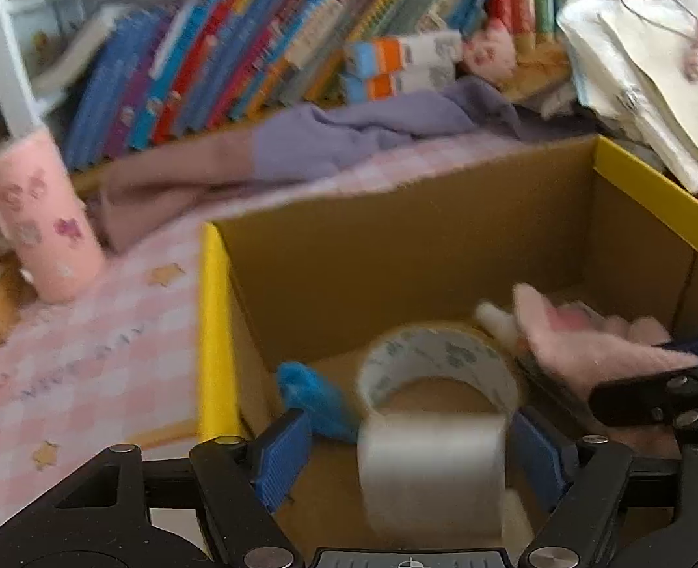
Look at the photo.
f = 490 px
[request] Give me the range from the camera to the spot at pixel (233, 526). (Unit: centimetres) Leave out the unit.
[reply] 6.8
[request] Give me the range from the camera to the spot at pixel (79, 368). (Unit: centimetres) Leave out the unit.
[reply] 34.9
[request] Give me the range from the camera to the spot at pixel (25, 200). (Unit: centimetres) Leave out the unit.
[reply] 36.3
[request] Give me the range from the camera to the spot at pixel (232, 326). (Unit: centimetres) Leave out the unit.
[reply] 21.4
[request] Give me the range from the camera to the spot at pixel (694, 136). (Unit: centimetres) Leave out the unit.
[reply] 36.1
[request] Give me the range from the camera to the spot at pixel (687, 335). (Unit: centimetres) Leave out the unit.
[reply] 21.6
